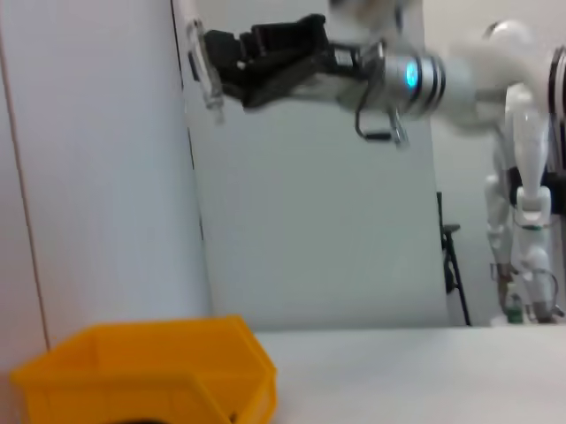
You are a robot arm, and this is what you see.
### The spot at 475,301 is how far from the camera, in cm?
261.6

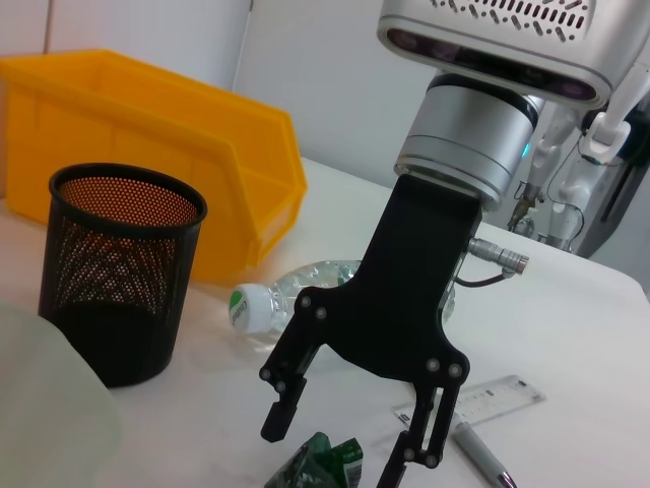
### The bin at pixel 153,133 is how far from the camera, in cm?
42.9

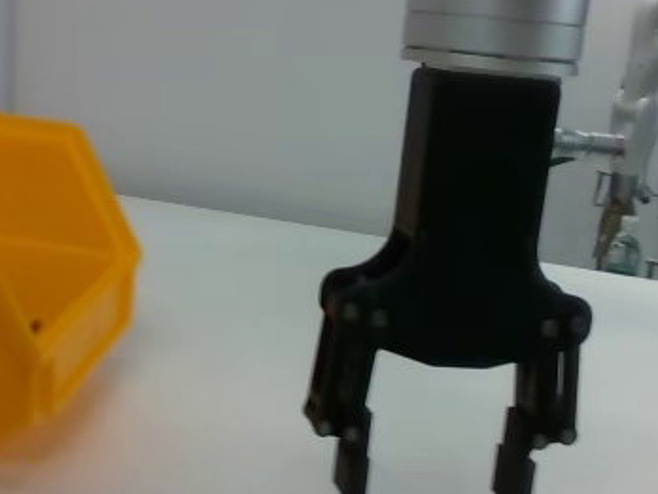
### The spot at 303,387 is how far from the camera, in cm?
58.1

